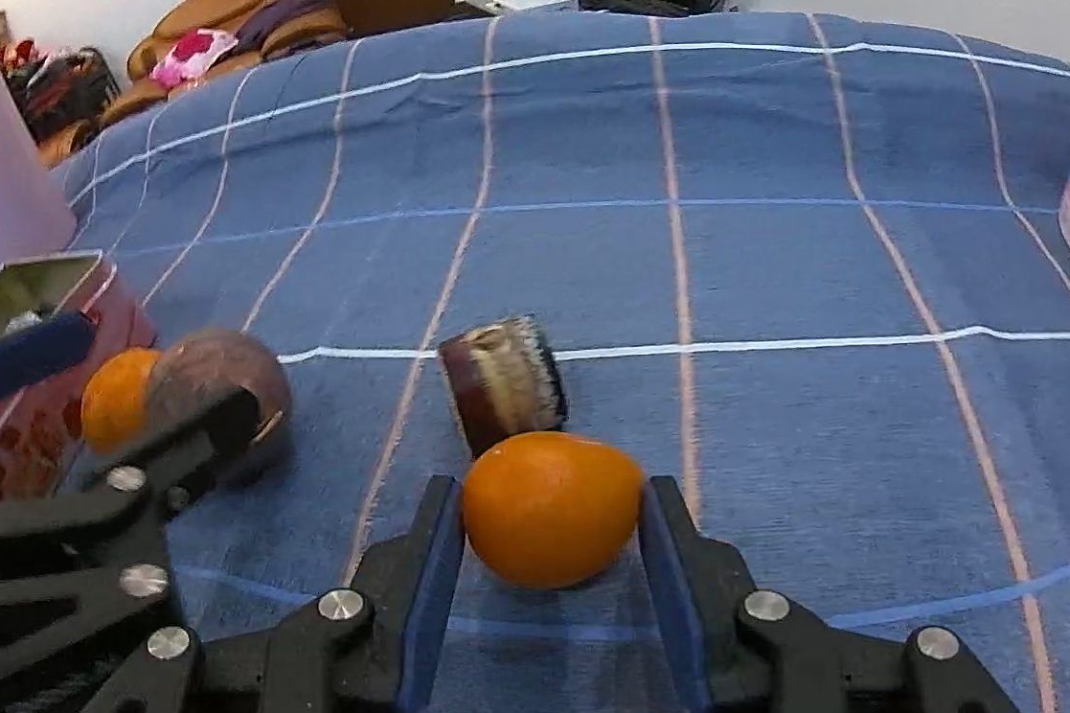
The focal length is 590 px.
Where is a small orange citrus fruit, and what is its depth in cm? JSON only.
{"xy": [548, 503], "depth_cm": 11.0}
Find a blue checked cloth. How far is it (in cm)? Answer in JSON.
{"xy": [787, 253], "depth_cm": 21.1}
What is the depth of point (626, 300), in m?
0.205
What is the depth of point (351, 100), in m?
0.299
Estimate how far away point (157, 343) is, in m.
0.230
